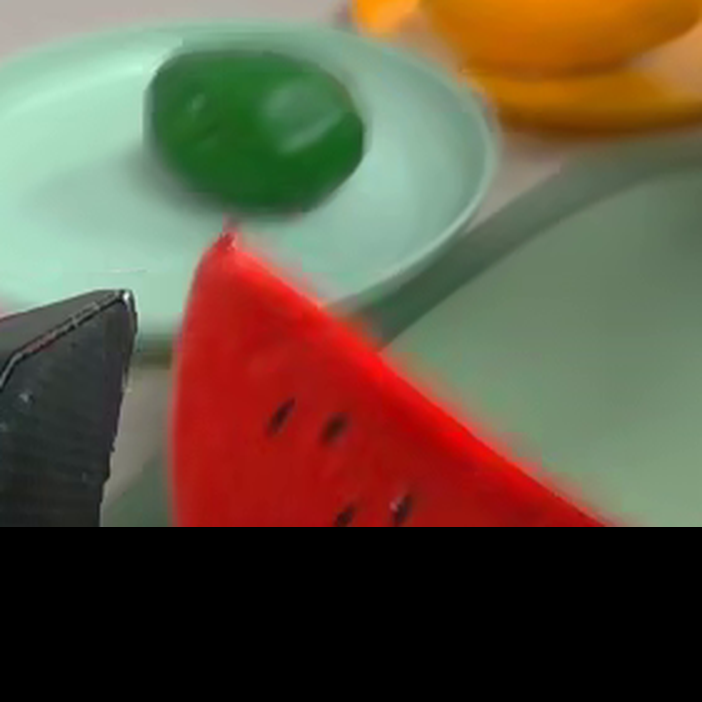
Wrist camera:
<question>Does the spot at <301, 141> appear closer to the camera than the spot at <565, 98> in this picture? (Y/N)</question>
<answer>Y</answer>
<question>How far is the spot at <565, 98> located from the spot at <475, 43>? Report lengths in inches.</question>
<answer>1.7</answer>
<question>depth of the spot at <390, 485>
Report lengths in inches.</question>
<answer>5.8</answer>
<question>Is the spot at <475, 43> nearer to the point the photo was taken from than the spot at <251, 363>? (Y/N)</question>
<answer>N</answer>
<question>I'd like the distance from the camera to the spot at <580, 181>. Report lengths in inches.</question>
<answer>13.1</answer>
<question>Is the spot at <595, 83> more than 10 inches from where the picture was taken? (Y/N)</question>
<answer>Y</answer>
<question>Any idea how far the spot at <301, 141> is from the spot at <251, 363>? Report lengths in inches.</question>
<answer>5.7</answer>
